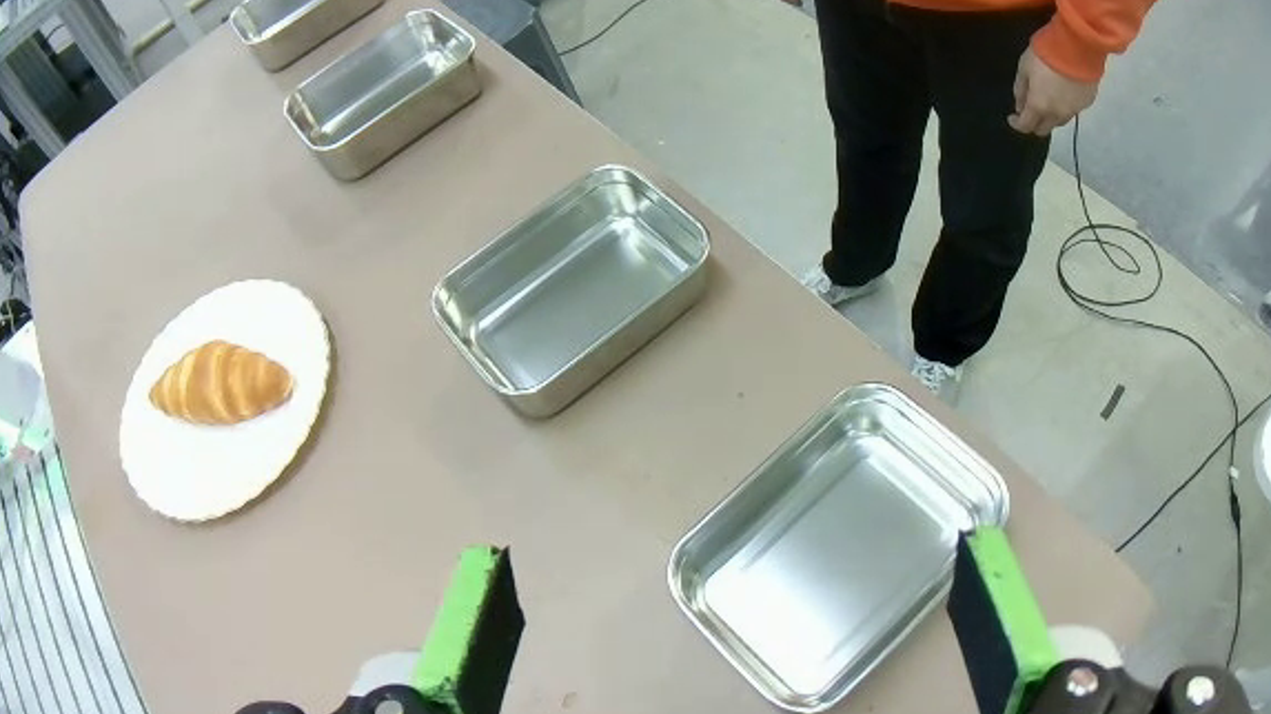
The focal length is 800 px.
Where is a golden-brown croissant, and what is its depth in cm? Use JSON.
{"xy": [220, 382], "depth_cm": 55.1}
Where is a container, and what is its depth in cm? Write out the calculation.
Location: (821, 559)
Endpoints: (725, 656), (950, 432)
Size in the image = √((950 - 725)² + (656 - 432)²) = 317 px
Real size ≈ 18.4 cm
Depth = focal length · real size / size in the image = 800 · 18.4 / 317 = 46.4 cm
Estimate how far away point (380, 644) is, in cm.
47.4
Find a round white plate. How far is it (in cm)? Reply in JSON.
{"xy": [196, 471], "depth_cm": 54.8}
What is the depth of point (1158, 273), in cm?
153.6
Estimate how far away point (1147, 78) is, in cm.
183.0
